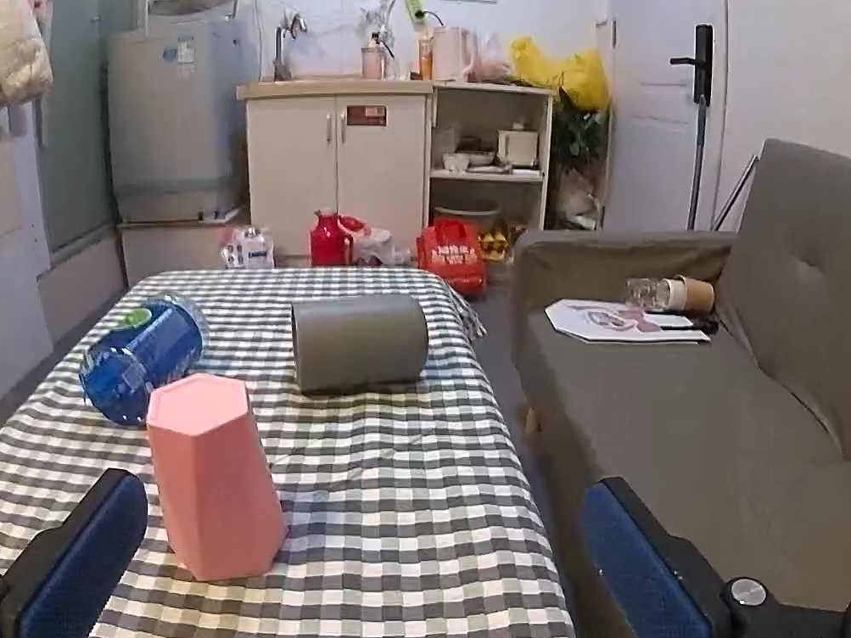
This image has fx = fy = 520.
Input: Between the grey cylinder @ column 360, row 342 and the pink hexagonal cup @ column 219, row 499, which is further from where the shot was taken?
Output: The grey cylinder is deeper.
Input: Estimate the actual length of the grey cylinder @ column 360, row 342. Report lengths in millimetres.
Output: Estimated 102 millimetres.
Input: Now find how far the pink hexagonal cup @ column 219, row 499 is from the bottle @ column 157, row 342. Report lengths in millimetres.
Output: That's roughly 186 millimetres.
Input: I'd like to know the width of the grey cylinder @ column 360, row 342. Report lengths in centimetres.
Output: Maybe 7.2 centimetres.
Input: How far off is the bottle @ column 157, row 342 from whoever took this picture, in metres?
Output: It's 0.373 metres away.
